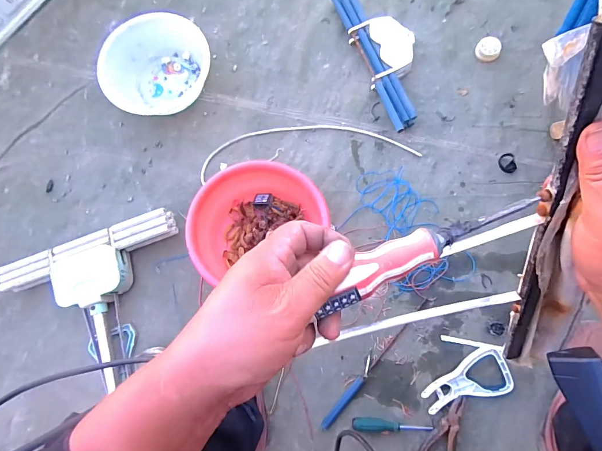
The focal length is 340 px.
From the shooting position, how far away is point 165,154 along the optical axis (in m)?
0.805

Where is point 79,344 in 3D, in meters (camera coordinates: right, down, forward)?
(-0.466, 0.252, 0.734)

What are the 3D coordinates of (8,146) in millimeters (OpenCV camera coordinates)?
(-681, -184, 831)

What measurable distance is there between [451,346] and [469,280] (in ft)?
0.441

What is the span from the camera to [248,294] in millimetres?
198

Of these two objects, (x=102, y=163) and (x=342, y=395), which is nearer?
(x=342, y=395)

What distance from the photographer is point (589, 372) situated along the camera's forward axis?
209 mm

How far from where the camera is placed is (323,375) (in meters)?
0.668

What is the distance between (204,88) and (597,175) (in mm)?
791

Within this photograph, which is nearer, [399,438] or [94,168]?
[399,438]

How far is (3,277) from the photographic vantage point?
2.398 feet

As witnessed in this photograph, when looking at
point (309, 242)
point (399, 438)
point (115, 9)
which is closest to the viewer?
point (309, 242)

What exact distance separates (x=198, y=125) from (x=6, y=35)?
0.529 m

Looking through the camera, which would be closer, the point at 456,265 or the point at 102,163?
the point at 456,265

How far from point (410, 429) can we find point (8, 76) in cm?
118.8

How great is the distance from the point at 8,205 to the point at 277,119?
2.107 feet

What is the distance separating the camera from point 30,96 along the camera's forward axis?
845mm

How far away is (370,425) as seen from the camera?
2.018 ft

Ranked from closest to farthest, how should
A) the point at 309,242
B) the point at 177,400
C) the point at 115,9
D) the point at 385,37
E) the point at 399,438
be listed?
the point at 177,400 → the point at 309,242 → the point at 399,438 → the point at 385,37 → the point at 115,9

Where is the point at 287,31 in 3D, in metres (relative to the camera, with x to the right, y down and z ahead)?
(-0.031, -0.458, 0.817)

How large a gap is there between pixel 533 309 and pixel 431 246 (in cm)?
18.7

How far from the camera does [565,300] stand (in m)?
0.301

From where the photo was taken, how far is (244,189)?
2.323 ft
